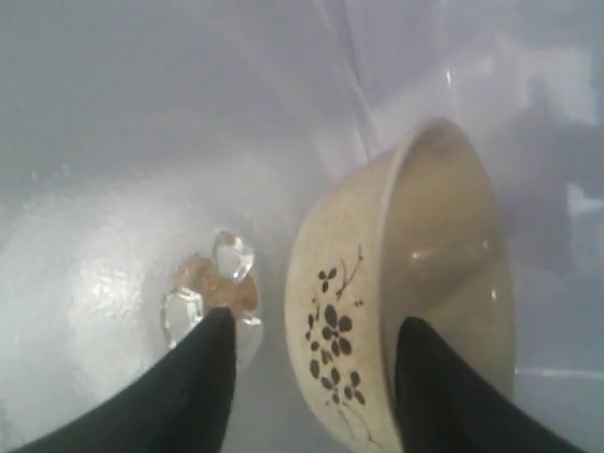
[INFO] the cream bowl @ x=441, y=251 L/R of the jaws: Right
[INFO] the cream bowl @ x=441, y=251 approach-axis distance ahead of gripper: 8.2 centimeters
